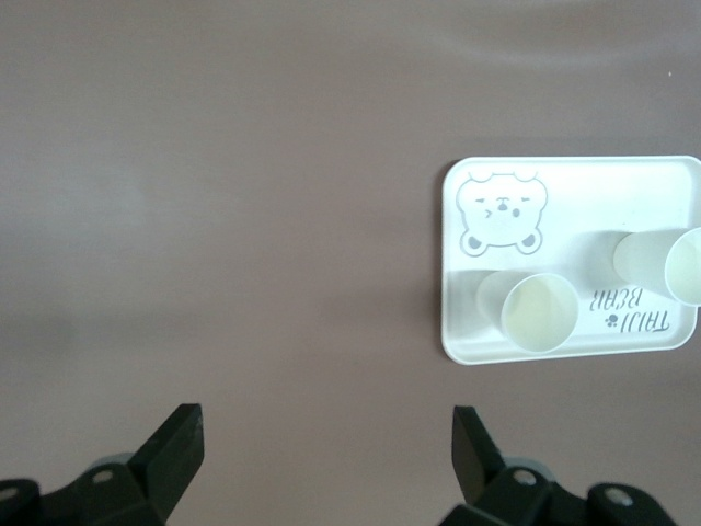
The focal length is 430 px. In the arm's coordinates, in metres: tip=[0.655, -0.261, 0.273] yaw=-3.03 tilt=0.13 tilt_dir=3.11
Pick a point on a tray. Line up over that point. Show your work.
Tray: pixel (553, 214)
Going straight down, the gripper lands at: (309, 299)
Gap right in the image ≈ 0.268 m
Gap up in the image ≈ 0.084 m
Image right, in the arm's axes = (cos(yaw), sin(yaw)) = (cos(-3.03), sin(-3.03)) = (-0.994, -0.111)
Image up, in the arm's axes = (-sin(yaw), cos(yaw)) = (0.111, -0.994)
Move = gap right · image right + gap up · image up = 0.268 · (-0.994, -0.111) + 0.084 · (0.111, -0.994) = (-0.257, -0.113) m
Target = tip + move = (0.655, -0.261) + (-0.257, -0.113) = (0.398, -0.374) m
Distance to move = √((-0.257)² + (-0.113)²) = 0.281 m
Lined up before moving (within 0.02 m)? 0.281 ≥ 0.02, so no
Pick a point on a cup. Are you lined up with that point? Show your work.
Cup: pixel (533, 307)
Going straight down, the gripper lands at: (309, 299)
Gap right in the image ≈ 0.224 m
Gap up in the image ≈ -0.011 m
Image right, in the arm's axes = (cos(yaw), sin(yaw)) = (cos(-3.03), sin(-3.03)) = (-0.994, -0.111)
Image up, in the arm's axes = (-sin(yaw), cos(yaw)) = (0.111, -0.994)
Move = gap right · image right + gap up · image up = 0.224 · (-0.994, -0.111) + (-0.011) · (0.111, -0.994) = (-0.224, -0.014) m
Target = tip + move = (0.655, -0.261) + (-0.224, -0.014) = (0.431, -0.275) m
Distance to move = √((-0.224)² + (-0.014)²) = 0.224 m
Lined up (within 0.02 m)? 0.224 ≥ 0.02, so no
